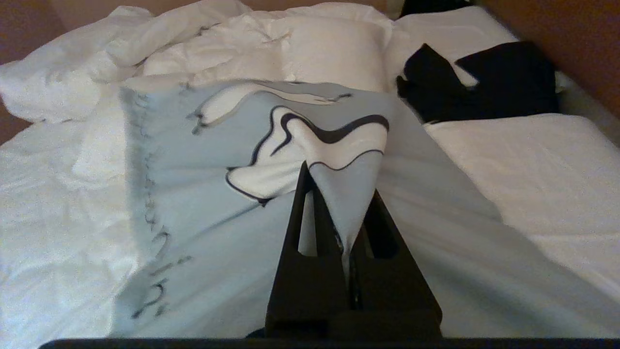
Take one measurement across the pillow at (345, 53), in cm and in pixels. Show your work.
Real span ≈ 35.1 cm
Endpoints: (282, 45), (381, 58)
Span in the image = √((381 − 282)² + (58 − 45)²) = 100 px
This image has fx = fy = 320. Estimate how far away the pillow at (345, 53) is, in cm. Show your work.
Depth = focal length × real span / span in the image = 320 × 35.1 / 100 = 112.3 cm
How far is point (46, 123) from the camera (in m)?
1.175
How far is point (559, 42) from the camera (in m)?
0.928
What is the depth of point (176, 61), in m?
1.264
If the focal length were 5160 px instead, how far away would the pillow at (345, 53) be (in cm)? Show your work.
Depth = focal length × real span / span in the image = 5160 × 35.1 / 100 = 1811.2 cm
